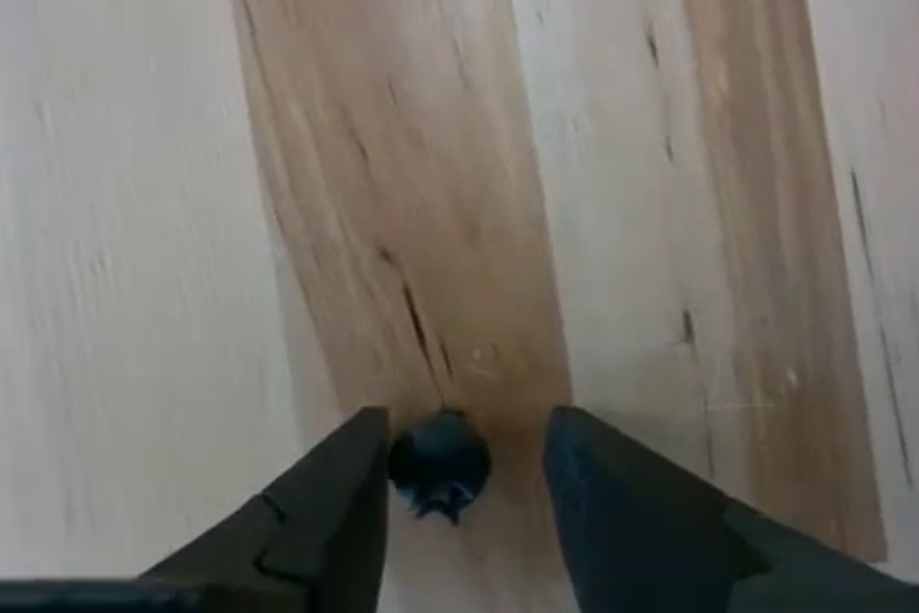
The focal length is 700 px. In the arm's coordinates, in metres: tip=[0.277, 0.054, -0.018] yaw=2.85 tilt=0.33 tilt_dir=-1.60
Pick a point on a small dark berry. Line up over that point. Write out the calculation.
Small dark berry: at (440, 463)
Going straight down, the gripper lands at: (483, 445)
Offset right in the picture ≈ -0.006 m
Offset up in the picture ≈ -0.001 m
Picture right, in the arm's axes = (cos(yaw), sin(yaw)) = (cos(2.85), sin(2.85)) = (-0.958, 0.287)
Picture up, in the arm's axes = (-sin(yaw), cos(yaw)) = (-0.287, -0.958)
Move = offset right * picture right + offset up * picture up = -0.006 * (-0.958, 0.287) + (-0.001) * (-0.287, -0.958) = (0.006, -0.001) m
Goal = tip + move = (0.277, 0.054) + (0.006, -0.001) = (0.283, 0.053) m
Distance to move = sqrt(0.006^2 + (-0.001)^2) = 0.006 m
Lined up to begin with (within 0.02 m)? 0.006 < 0.02, so yes
